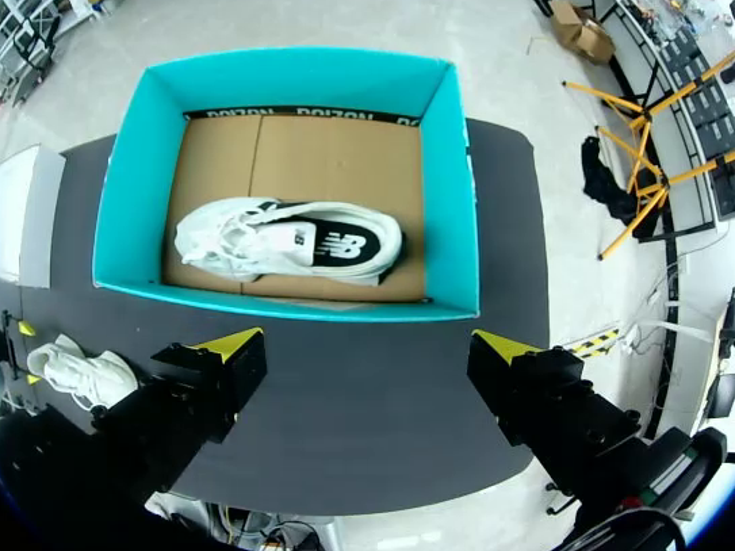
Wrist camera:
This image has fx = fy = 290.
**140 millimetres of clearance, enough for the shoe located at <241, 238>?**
yes

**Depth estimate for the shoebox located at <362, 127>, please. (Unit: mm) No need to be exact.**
418 millimetres

